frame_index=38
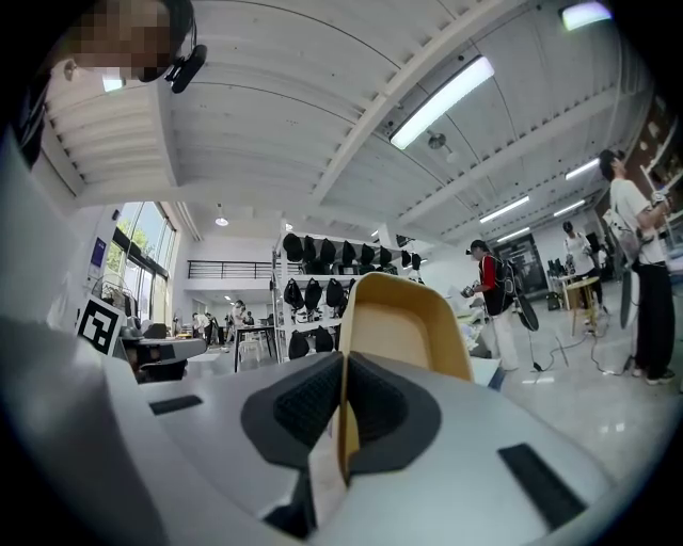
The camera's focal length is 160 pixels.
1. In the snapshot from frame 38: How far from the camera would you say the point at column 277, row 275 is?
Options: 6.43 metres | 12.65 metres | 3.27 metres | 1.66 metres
1.66 metres
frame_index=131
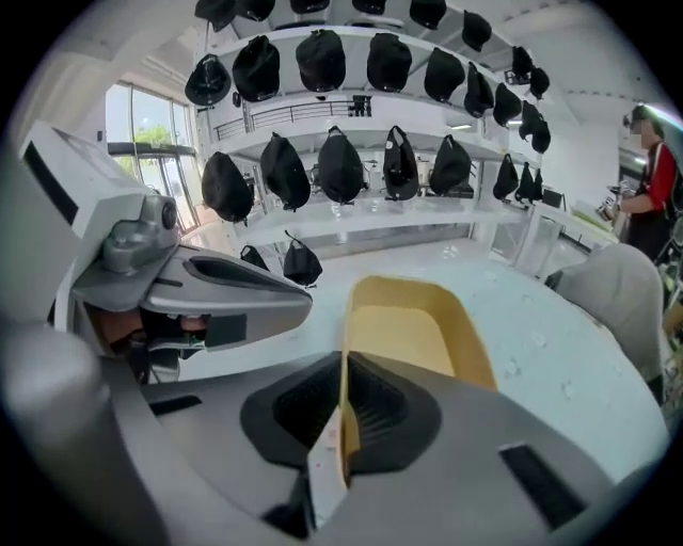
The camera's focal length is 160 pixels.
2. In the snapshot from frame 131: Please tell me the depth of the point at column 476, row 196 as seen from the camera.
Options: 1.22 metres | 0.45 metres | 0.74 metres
1.22 metres
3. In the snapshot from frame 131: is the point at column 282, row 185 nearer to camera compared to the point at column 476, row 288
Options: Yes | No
Yes
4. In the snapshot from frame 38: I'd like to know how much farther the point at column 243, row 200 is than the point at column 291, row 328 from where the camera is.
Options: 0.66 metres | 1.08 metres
0.66 metres
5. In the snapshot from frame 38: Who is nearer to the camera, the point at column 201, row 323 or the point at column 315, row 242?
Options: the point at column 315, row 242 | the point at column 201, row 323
the point at column 315, row 242
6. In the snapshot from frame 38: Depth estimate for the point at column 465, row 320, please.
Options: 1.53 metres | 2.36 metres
1.53 metres
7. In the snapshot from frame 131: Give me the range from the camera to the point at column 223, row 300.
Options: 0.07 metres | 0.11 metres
0.07 metres
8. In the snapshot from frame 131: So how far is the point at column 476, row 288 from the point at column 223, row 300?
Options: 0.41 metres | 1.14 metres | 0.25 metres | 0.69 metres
1.14 metres
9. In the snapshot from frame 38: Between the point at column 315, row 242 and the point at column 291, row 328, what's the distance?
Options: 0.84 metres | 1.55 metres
0.84 metres
